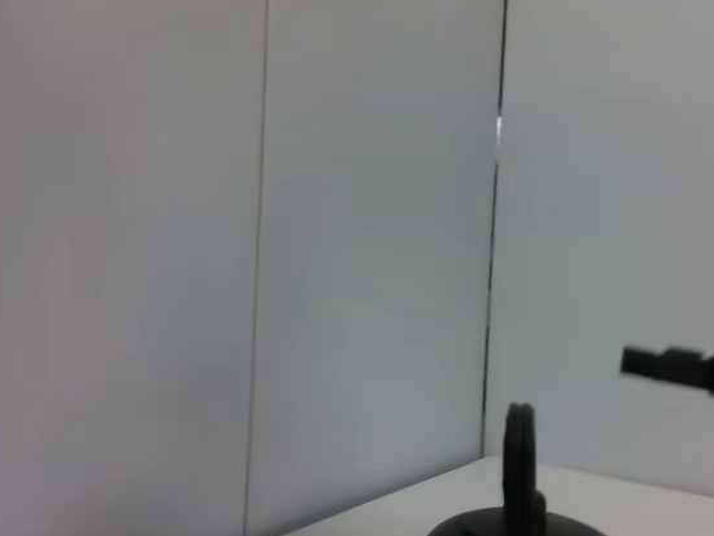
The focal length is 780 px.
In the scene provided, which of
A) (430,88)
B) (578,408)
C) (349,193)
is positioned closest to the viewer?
(349,193)

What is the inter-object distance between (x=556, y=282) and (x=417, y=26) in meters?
0.337

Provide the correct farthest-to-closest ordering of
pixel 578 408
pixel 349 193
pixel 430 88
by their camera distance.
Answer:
pixel 578 408
pixel 430 88
pixel 349 193

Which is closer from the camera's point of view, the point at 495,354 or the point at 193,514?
the point at 193,514

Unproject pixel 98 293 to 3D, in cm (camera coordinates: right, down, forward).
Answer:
(-17.1, 1.7, 51.6)

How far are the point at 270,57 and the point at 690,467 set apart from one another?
0.612 meters

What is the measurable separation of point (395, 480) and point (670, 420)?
307 mm

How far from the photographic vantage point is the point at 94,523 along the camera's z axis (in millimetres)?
525

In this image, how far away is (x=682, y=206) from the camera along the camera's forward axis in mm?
850

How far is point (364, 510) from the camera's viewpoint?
73.7cm

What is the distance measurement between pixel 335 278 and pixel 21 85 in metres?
0.331

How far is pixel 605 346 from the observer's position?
89.7 cm

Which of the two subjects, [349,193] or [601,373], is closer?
[349,193]

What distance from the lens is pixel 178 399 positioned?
1.889 ft

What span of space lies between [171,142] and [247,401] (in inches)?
8.58

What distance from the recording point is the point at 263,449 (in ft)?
2.143

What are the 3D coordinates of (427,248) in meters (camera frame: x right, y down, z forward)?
(0.076, -0.021, 0.846)

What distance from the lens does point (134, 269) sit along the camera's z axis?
538 mm

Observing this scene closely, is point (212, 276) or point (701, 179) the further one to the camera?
point (701, 179)

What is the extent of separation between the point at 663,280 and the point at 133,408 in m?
0.588

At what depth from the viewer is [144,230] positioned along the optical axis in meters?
0.543

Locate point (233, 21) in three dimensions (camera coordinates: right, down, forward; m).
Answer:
(-0.094, -0.187, 0.599)

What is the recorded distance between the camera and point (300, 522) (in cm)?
69.8
